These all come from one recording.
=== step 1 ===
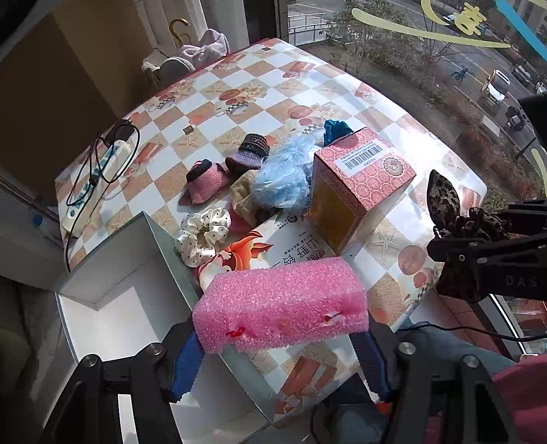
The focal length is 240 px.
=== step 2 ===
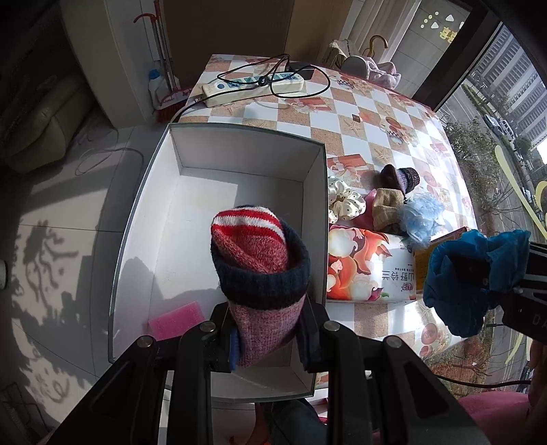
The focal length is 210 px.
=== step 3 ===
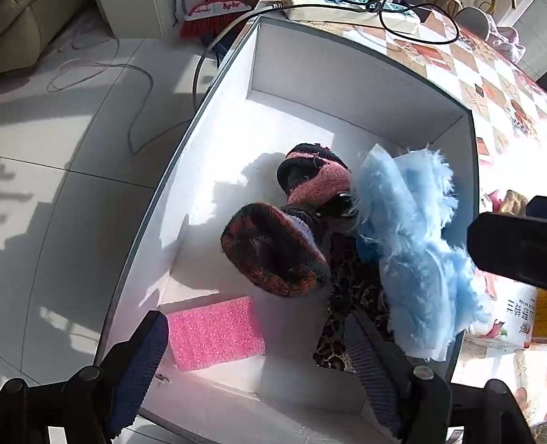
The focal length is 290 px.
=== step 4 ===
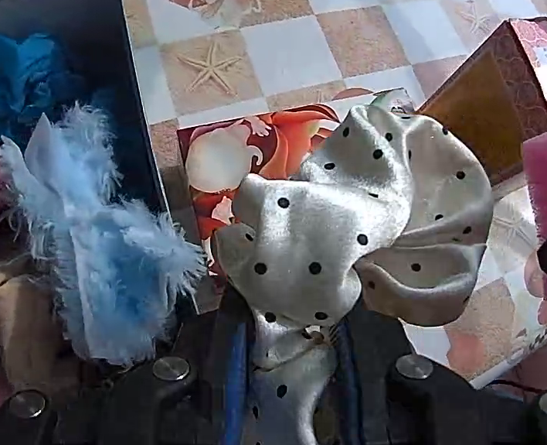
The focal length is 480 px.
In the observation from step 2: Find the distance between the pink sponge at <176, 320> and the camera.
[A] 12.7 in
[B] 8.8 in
B
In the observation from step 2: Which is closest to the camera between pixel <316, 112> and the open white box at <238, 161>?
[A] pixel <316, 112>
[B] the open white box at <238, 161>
B
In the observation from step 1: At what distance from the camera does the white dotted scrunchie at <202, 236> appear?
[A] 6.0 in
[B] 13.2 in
B
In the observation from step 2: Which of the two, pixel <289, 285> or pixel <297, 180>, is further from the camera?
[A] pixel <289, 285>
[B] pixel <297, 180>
B
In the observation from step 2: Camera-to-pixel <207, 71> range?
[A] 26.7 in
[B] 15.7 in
B
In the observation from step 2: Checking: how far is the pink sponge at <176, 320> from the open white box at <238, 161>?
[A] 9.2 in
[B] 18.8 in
A
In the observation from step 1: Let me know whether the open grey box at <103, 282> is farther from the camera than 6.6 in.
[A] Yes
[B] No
A
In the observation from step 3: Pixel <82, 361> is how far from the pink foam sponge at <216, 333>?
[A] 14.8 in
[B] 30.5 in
B
